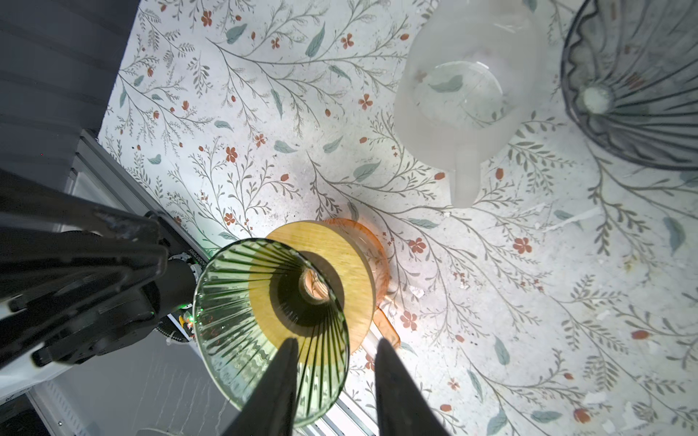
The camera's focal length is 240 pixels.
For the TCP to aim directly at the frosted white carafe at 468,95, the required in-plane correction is 0.122 m to the right and 0.077 m up.
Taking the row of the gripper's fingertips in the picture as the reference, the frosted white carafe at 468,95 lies above it.
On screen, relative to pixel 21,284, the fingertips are lower.
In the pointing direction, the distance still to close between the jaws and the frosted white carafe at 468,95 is 0.179 m.
